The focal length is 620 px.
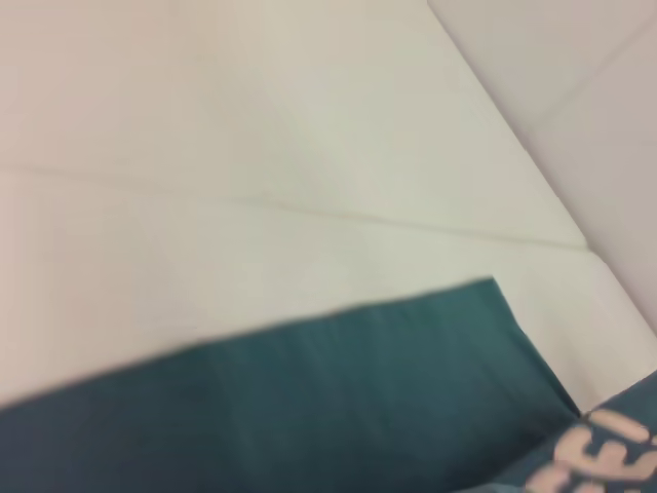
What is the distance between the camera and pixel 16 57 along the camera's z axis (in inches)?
15.86

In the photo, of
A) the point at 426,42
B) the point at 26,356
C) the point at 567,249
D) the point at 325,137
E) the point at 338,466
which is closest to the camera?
the point at 26,356

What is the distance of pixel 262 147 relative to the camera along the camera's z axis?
0.516m

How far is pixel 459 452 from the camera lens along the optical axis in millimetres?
430

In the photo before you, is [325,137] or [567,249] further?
[567,249]

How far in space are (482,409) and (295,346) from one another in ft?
0.562

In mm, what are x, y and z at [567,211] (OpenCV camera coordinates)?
(354, -57, 909)

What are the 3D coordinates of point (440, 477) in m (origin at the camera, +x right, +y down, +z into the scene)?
(0.076, 0.145, 0.404)

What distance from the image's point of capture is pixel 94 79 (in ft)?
1.435

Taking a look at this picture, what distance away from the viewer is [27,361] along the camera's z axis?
0.940ft

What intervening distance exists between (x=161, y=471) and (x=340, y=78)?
0.512 metres

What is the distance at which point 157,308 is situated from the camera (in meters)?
0.349

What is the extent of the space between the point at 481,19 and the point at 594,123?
279 mm

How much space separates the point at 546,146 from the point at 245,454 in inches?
31.08

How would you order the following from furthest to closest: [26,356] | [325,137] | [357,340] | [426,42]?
[426,42]
[325,137]
[357,340]
[26,356]

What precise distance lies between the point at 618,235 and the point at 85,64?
0.729 meters

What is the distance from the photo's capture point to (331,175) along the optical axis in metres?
0.557

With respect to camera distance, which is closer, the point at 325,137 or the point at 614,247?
the point at 325,137

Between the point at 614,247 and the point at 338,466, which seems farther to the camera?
the point at 614,247

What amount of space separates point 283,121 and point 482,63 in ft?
1.990

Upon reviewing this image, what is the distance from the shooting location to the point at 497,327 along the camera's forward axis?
565 mm

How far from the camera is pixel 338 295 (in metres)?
0.456

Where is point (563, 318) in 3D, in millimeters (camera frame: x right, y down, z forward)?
(258, 74, 675)
